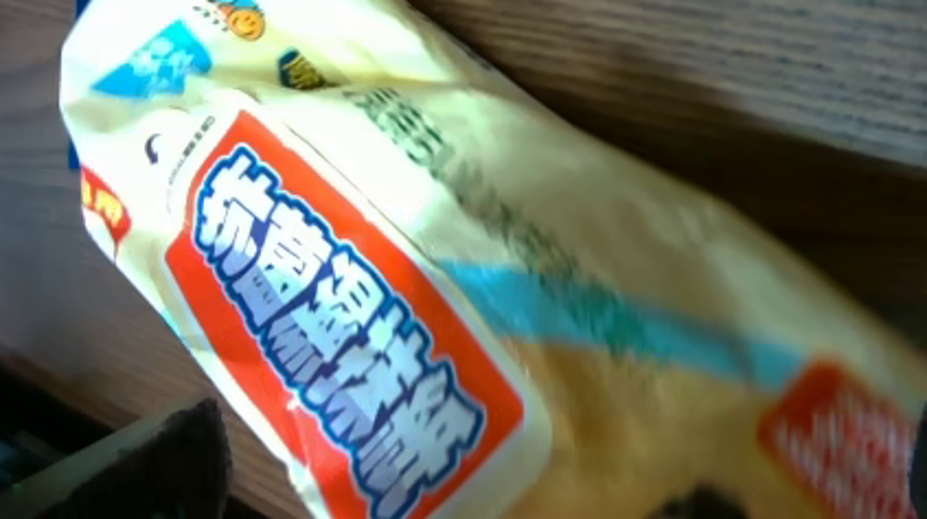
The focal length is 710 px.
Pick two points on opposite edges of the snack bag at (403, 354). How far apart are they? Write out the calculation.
Actual size: about 7.8 cm
Opposite edges: (299, 490), (578, 130)
Apparent size = sqrt((578 - 299)^2 + (490 - 130)^2) = 455 px
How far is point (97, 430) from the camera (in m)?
0.342
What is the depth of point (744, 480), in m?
0.103
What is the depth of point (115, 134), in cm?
15.1
